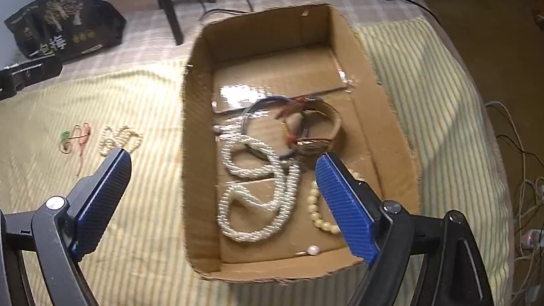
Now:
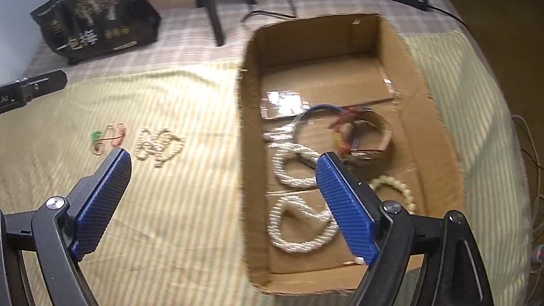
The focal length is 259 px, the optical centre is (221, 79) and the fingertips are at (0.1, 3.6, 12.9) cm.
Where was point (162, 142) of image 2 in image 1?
[122, 139]
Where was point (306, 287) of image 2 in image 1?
[251, 276]
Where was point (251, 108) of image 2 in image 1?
[199, 102]
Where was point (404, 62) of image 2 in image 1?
[354, 50]
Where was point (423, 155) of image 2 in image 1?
[376, 143]
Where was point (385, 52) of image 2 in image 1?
[337, 42]
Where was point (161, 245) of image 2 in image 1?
[122, 236]
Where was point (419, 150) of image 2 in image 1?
[372, 137]
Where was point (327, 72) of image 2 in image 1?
[279, 64]
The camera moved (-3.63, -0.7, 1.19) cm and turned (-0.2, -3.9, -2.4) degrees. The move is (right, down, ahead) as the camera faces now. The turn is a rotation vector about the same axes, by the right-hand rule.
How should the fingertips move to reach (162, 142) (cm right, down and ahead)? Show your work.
Match in image 1: (122, 139)
Lens distortion: too large to triangulate
Depth ≈ 30.4 cm
Right of the camera ≈ -7.2 cm
Down from the camera ≈ 7.7 cm
From the fingertips = (right, down, depth) - fingertips = (-7.2, 7.7, 30.4) - (0.1, 3.6, 12.9) = (-7.3, 4.1, 17.5) cm
Between the fingers? no
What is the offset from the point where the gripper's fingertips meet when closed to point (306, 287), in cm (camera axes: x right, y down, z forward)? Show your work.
Match in image 1: (251, 276)
Lens distortion: too large to triangulate
Depth ≈ 13.2 cm
Right of the camera ≈ 6.1 cm
Down from the camera ≈ 14.7 cm
From the fingertips = (right, down, depth) - fingertips = (6.1, 14.7, 13.2) - (0.1, 3.6, 12.9) = (6.0, 11.1, 0.3) cm
Between the fingers? no
